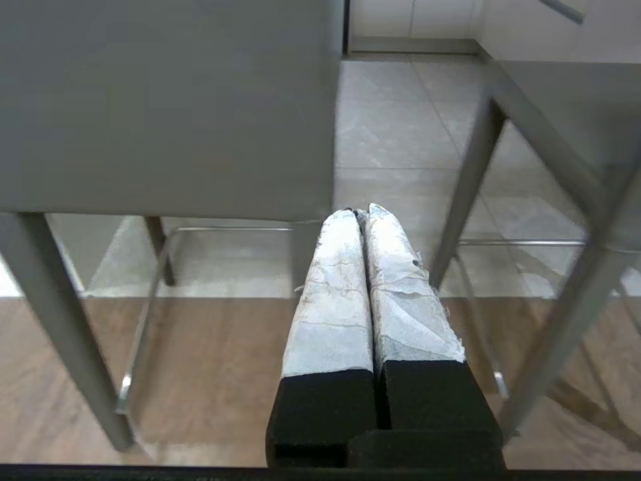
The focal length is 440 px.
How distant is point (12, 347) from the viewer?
93.9 centimetres

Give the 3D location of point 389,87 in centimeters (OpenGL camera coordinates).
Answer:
(33.3, 73.1, -208.9)

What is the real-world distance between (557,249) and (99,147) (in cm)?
121.2

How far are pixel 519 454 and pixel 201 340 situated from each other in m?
0.681

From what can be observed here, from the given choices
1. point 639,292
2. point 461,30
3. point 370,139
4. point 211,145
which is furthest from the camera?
point 461,30

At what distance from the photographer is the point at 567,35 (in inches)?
60.73

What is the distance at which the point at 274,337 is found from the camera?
0.978m

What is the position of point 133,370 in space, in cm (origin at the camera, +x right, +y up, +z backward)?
(-33.1, -23.1, -76.3)

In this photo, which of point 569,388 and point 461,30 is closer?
point 569,388

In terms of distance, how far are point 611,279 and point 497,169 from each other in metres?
1.171

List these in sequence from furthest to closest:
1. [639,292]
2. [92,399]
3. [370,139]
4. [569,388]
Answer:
[370,139], [639,292], [569,388], [92,399]

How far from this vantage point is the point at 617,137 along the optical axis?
1.668 ft

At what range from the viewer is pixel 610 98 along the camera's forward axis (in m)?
0.590

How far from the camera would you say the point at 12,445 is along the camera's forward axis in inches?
30.99

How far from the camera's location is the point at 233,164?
0.397 m

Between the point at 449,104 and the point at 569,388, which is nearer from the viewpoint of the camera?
the point at 569,388

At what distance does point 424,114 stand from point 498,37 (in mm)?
664

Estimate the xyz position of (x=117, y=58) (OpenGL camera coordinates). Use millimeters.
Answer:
(-157, 141, -336)

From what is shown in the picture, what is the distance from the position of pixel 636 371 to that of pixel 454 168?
0.851 metres

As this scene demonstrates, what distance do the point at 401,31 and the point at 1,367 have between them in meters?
2.320

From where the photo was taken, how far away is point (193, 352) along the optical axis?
0.944 metres

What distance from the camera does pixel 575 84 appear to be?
629 mm

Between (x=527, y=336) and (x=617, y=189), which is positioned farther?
(x=527, y=336)
